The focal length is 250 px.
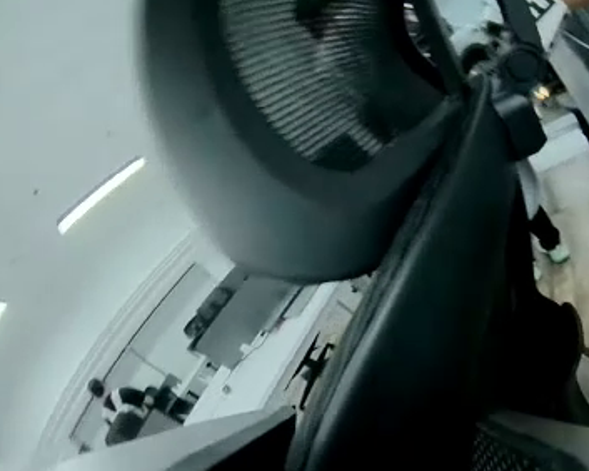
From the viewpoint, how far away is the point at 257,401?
0.812 meters

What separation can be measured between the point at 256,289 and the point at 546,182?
2.106 metres

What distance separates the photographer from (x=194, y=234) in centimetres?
436.8

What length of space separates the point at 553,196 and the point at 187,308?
16.152 ft

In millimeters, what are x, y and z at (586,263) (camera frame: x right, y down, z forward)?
(1322, 61, 663)

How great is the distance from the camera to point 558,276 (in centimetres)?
76.5

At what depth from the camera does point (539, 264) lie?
35.38 inches

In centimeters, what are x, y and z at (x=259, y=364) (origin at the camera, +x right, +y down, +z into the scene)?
(-18.1, 56.4, 106.4)

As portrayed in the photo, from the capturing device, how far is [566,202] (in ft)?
3.169

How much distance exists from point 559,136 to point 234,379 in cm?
297.5

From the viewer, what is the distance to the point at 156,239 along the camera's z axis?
4085 millimetres

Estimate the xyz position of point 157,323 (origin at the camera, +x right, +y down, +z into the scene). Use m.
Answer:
(-2.286, 1.313, 3.973)

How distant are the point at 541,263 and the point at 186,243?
4.507m

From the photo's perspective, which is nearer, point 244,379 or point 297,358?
point 297,358

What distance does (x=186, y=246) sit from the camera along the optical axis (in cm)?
423.1

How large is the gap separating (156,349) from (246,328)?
11.028ft

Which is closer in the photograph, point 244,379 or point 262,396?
point 262,396

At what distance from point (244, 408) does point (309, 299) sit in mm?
531

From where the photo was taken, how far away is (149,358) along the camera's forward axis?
3.737 m

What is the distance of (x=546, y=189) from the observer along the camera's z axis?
3.851 ft
